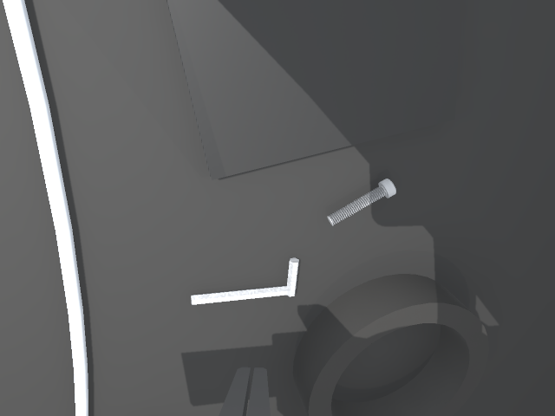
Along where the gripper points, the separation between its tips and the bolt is seven centimetres.
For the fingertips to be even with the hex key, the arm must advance six centimetres.
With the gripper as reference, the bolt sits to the right.
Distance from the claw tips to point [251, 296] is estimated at six centimetres.
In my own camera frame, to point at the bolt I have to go up.
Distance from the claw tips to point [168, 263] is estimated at seven centimetres.
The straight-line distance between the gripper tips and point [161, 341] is eight centimetres.
